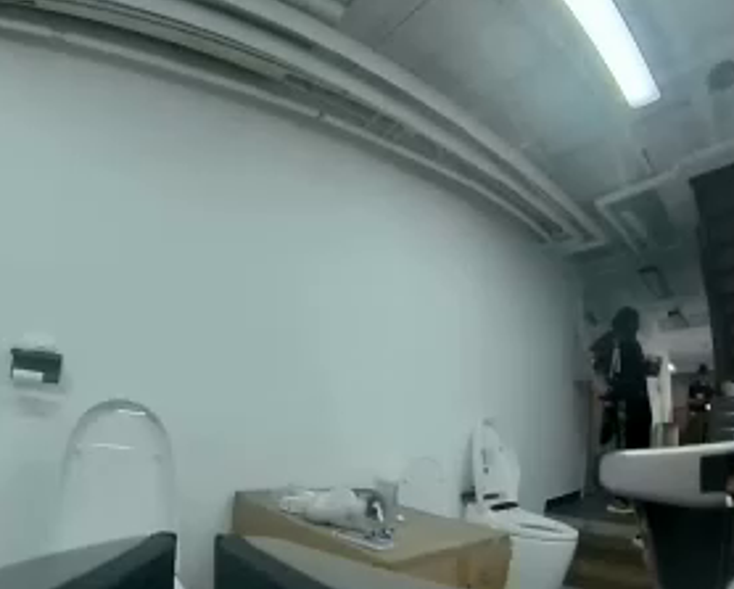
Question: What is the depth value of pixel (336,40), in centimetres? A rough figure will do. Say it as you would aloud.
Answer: One hundred seventy-seven centimetres

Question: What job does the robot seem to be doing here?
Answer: Possibly a bathroom task, such as cleaning a toilet

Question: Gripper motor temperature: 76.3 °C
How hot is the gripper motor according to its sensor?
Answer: The gripper motor reads 76.3 °C.

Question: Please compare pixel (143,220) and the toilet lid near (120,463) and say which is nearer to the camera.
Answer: The toilet lid near (120,463)

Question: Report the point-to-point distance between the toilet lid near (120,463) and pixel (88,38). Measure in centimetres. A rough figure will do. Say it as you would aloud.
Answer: One hundred seventy-five centimetres

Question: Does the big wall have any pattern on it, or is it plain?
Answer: The wall looks plain and smooth, with no obvious pattern.

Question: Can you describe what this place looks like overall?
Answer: It is an indoor space with a long pale wall, exposed pipes or ducts along the ceiling and a bright strip light. Toilets stand along the wall with a wooden-looking box or cabinet between them, and a toilet paper holder is mounted on the left. A person in dark clothes stands in the background on the right.

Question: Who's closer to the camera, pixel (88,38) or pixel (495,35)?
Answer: Pixel (88,38)

